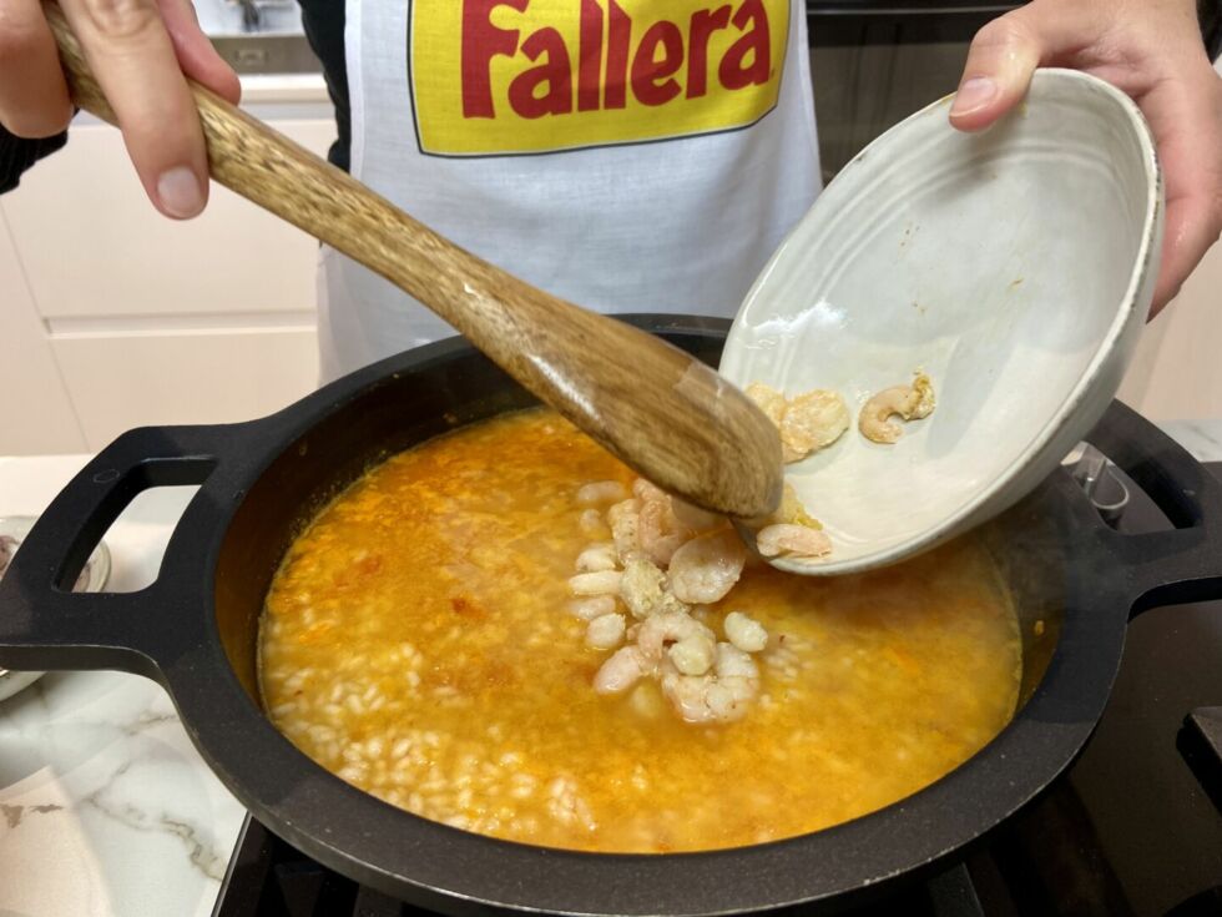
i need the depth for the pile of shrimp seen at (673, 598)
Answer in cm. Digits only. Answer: 53.0
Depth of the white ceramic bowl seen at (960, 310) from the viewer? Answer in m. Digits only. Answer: 0.533
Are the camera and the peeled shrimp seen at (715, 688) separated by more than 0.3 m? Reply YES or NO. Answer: YES.
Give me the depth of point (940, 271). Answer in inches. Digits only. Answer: 21.2
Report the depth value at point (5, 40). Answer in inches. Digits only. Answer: 16.6
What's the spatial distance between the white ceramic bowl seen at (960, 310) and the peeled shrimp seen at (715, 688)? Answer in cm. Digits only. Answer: 15.9
